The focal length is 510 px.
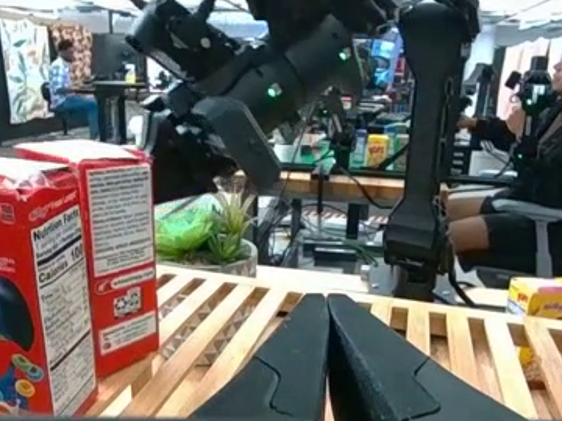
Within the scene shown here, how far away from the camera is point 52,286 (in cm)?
20.7

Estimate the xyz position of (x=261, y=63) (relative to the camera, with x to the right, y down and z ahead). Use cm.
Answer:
(-1.2, -9.4, 32.6)

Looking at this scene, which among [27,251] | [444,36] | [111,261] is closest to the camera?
[27,251]

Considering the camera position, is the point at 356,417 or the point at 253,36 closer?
the point at 356,417

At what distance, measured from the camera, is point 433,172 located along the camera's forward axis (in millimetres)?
622

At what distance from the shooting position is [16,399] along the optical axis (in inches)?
8.52

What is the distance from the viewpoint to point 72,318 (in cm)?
22.4

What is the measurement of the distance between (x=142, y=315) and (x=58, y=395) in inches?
3.06

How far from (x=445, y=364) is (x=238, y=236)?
0.33 metres

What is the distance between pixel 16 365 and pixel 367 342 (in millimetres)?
187

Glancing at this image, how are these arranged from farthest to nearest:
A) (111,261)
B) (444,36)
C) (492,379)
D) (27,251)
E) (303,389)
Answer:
1. (444,36)
2. (492,379)
3. (111,261)
4. (27,251)
5. (303,389)

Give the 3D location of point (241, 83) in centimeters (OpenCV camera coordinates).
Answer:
(-2.5, -8.0, 32.4)

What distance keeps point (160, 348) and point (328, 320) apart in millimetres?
251

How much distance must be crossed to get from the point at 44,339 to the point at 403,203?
0.52 meters

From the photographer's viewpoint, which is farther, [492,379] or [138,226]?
[492,379]

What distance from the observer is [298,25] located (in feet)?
1.05

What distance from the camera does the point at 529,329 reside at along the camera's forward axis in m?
0.36

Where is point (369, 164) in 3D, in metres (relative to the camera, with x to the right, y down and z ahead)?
(0.321, -0.167, 1.852)

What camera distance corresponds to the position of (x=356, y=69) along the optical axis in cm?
35.8

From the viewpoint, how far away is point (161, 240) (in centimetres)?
56.9

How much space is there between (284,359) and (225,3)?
11.64 inches

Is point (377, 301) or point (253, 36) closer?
point (253, 36)

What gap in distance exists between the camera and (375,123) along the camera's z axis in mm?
1958
